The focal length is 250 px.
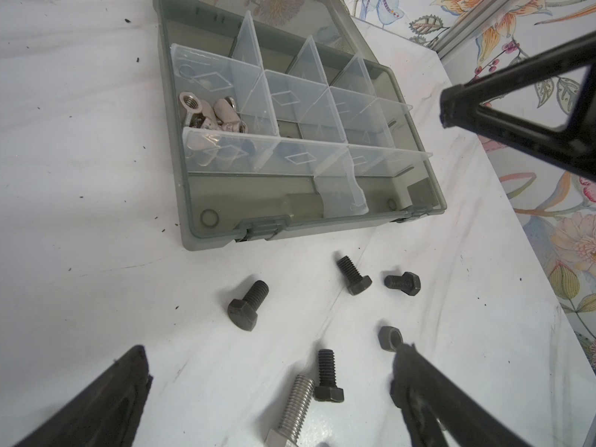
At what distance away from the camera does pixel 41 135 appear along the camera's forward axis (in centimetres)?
15.4

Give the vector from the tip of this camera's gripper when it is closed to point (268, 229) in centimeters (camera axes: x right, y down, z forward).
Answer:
(-1.1, -4.4, 8.4)

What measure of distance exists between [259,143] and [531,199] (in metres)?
0.67

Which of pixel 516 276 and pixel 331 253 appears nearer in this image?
pixel 331 253

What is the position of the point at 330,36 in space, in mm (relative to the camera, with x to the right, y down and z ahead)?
(49, -272, 389)

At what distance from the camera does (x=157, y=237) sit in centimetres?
17.7

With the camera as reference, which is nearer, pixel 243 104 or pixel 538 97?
pixel 243 104

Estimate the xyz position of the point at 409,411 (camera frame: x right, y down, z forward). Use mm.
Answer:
(37, 59, 91)

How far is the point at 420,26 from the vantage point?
0.61 metres

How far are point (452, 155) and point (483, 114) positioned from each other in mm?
381

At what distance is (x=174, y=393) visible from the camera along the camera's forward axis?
15.7cm

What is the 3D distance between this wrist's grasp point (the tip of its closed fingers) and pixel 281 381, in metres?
0.12

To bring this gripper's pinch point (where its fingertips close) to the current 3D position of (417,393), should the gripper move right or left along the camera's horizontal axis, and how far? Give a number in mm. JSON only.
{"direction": "right", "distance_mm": 49}

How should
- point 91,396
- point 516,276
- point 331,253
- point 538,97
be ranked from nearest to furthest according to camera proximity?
1. point 91,396
2. point 331,253
3. point 516,276
4. point 538,97

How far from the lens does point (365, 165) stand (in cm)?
29.3

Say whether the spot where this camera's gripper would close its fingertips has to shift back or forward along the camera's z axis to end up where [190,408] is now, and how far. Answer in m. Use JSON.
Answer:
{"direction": "forward", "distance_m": 0.064}

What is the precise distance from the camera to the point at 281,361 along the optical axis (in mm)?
202

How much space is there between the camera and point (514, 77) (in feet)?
0.46

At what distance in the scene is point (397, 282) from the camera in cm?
28.5

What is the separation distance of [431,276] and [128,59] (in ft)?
1.31

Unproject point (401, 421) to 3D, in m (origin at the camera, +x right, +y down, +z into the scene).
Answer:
(0.093, 0.171, 0.248)

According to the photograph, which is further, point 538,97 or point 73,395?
point 538,97

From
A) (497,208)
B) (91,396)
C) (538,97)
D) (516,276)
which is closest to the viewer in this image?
(91,396)

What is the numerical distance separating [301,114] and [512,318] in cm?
42.5

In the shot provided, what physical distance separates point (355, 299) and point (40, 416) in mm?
240

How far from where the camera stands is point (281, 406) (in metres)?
0.19

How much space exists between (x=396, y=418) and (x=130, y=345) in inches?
9.31
